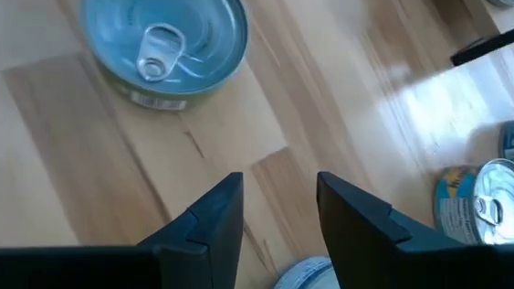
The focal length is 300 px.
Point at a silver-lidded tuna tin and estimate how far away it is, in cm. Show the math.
Position in the image: (164, 18)
Edges: (87, 39), (246, 39)
Apparent size = 246 - 87 = 159 px
Real size ~ 8.1 cm
Depth = focal length * real size / apparent size = 300 * 8.1 / 159 = 15.3 cm
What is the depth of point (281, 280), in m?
0.17
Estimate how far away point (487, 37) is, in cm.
25.9
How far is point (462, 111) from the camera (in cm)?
27.8
